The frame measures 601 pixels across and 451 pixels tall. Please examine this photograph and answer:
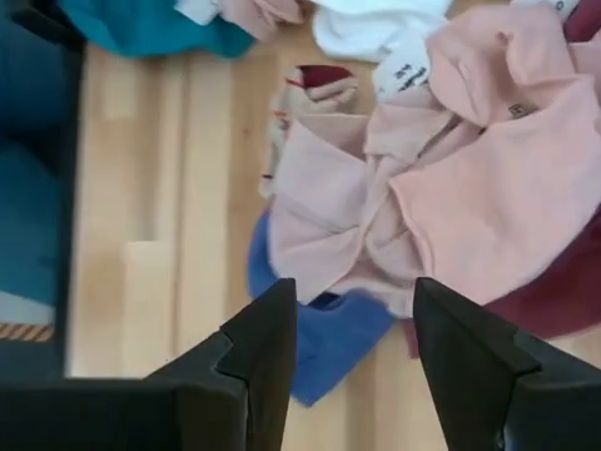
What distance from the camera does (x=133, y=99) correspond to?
33.3 cm

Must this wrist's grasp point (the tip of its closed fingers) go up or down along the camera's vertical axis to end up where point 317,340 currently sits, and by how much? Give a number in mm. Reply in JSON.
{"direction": "down", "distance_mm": 49}

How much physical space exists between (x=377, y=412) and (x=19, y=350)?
1.576 m

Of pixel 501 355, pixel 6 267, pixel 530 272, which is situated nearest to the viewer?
pixel 501 355

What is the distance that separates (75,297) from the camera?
0.333 metres

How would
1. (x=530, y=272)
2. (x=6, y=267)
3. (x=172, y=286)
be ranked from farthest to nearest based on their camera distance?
1. (x=6, y=267)
2. (x=172, y=286)
3. (x=530, y=272)

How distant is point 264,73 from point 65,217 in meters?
0.207

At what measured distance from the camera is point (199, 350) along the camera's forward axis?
0.224 feet

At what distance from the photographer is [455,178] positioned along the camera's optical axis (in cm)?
19.7

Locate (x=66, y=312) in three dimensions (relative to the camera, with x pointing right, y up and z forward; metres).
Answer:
(-0.190, -0.071, 0.335)

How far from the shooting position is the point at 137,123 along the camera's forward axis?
33.0 cm

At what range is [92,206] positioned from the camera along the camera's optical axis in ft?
1.107

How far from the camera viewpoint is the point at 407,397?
0.789ft

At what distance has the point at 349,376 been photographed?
25.2cm

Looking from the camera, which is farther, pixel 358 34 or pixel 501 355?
pixel 358 34

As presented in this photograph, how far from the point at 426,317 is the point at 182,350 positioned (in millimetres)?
245

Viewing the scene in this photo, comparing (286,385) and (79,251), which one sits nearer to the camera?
(286,385)

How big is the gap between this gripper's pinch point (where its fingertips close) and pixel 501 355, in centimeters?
4.9

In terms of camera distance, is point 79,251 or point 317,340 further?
point 79,251

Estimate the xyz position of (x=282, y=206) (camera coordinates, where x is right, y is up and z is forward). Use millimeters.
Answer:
(-11, 12, 244)

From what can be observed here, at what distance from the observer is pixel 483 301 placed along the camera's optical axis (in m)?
0.185

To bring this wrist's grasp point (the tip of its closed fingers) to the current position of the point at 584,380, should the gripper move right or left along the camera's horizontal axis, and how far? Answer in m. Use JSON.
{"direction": "right", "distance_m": 0.026}

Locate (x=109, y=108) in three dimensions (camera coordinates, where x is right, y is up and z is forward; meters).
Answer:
(-0.158, 0.097, 0.341)

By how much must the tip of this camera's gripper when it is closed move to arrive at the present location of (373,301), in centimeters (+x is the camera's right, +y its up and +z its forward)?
(2.8, -2.5, 12.4)

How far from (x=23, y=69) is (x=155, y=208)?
0.548 meters

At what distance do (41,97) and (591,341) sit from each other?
2.695ft

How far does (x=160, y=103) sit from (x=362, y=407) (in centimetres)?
26.7
